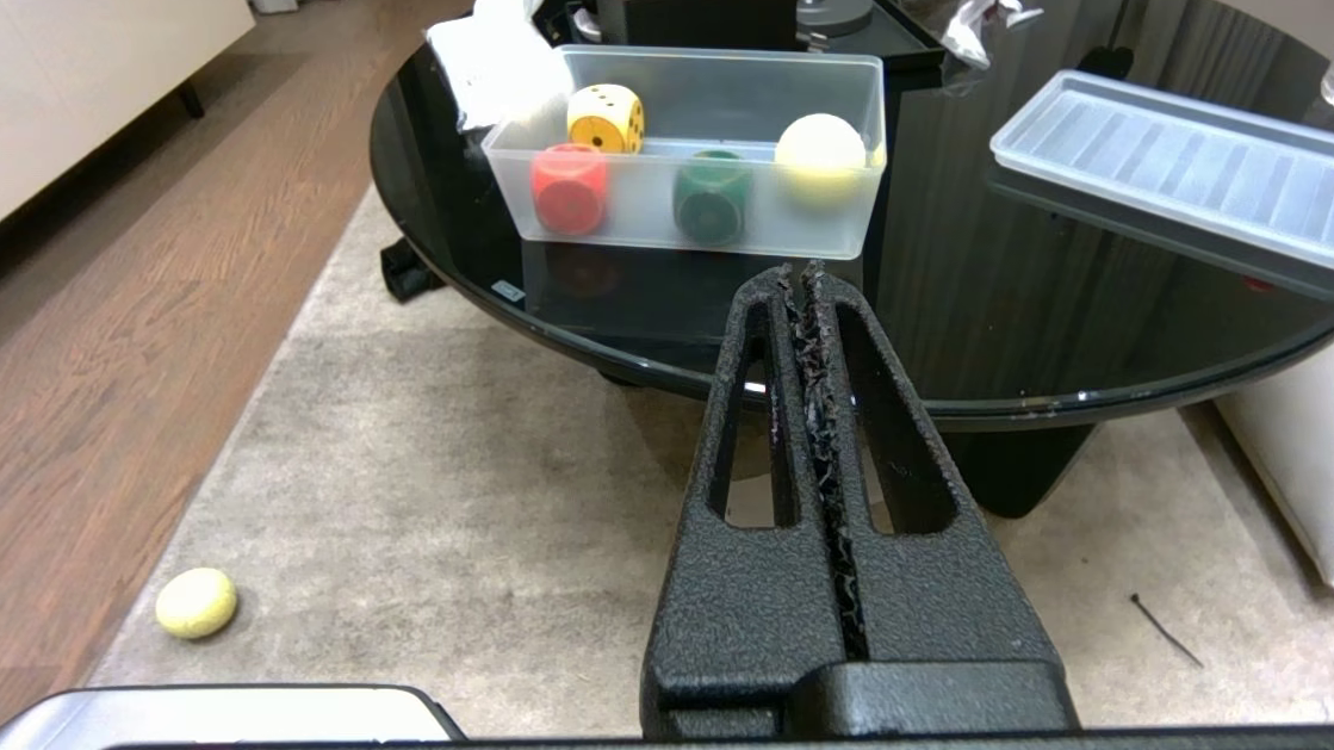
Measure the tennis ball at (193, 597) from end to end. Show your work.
True size ≈ 6.7 cm
Endpoints: (181, 573), (211, 634)
Size in pixels = √((211 - 181)² + (634 - 573)²) = 68 px
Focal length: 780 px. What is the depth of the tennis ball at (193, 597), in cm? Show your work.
Depth = focal length × true size / size in pixels = 780 × 6.7 / 68 = 76.9 cm
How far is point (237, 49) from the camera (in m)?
1.963
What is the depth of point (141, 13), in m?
1.433
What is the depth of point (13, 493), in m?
0.918
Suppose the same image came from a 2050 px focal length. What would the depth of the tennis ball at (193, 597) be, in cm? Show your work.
Depth = focal length × true size / size in pixels = 2050 × 6.7 / 68 = 202.0 cm
